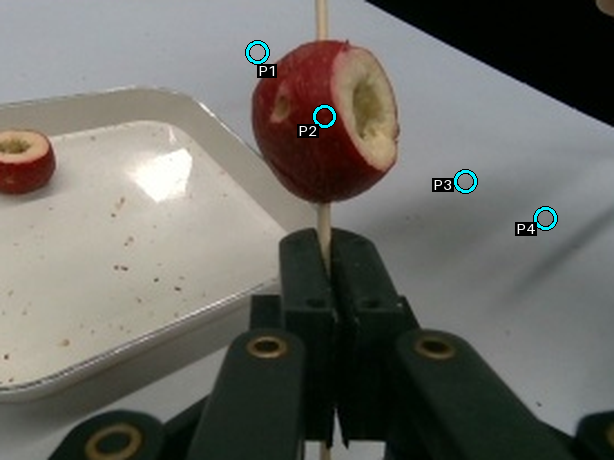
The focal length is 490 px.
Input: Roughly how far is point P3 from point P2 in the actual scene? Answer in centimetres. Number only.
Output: 23.5
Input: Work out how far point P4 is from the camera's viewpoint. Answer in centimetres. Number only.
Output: 28.8
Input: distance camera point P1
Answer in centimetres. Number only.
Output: 37.9
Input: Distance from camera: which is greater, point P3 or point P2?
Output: point P3
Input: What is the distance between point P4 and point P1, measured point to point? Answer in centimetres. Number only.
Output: 23.7
